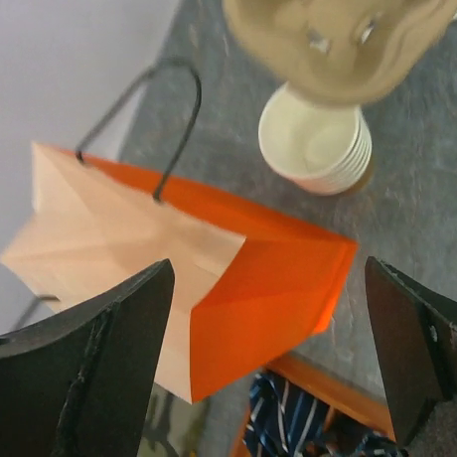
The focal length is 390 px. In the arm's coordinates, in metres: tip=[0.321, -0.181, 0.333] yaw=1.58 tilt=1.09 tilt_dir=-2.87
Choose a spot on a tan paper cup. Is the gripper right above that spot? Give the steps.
Tan paper cup: at (318, 146)
Going straight down, the gripper lands at: (398, 274)
Error right in the picture ≈ -0.058 m
Error up in the picture ≈ 0.129 m
Picture right, in the arm's axes = (cos(yaw), sin(yaw)) = (cos(1.58), sin(1.58)) = (-0.009, 1.000)
Picture up, in the arm's axes = (-sin(yaw), cos(yaw)) = (-1.000, -0.009)
Move = error right × picture right + error up × picture up = -0.058 × (-0.009, 1.000) + 0.129 × (-1.000, -0.009) = (-0.128, -0.059) m
Goal = tip + move = (0.321, -0.181) + (-0.128, -0.059) = (0.193, -0.240) m
Length of the move = √((-0.128)² + (-0.059)²) = 0.141 m
Lined up (within 0.02 m)? 0.141 ≥ 0.02, so no
